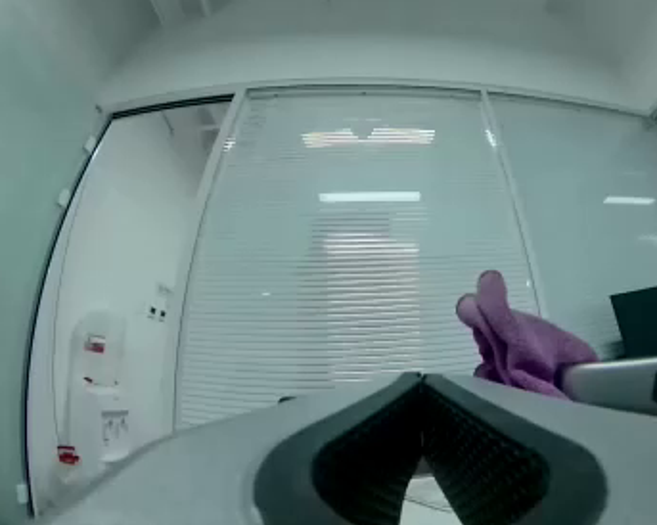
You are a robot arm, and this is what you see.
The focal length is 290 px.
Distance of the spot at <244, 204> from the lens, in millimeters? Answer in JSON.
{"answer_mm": 1165}
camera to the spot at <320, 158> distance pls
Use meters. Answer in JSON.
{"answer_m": 1.193}
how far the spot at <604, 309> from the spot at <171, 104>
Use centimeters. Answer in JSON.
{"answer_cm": 232.4}
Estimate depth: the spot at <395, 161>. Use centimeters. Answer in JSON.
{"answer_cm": 113.2}
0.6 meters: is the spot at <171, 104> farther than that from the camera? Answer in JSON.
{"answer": true}
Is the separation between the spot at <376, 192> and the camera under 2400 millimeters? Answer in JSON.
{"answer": true}
